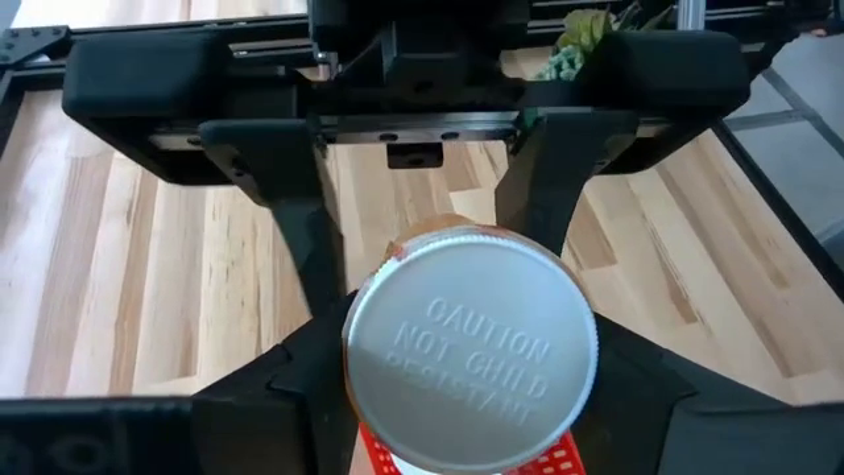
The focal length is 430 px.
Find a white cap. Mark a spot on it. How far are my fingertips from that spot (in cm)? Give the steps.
Where the fingertips would meet: at (464, 316), depth ≈ 11.0 cm
White cap: at (470, 335), depth ≈ 7.4 cm
Ahead = object depth - fingertip depth = 7.4 - 11.0 = -3.6 cm
Right of the fingertips ≈ -0.2 cm
Down from the fingertips ≈ -0.3 cm
Straight-line distance = √(ahead² + right² + down²) = √((-3.6)² + (-0.2)² + (-0.3)²) = 3.6 cm
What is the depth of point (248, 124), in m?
0.11
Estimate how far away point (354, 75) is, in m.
0.13
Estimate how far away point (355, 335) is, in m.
0.07
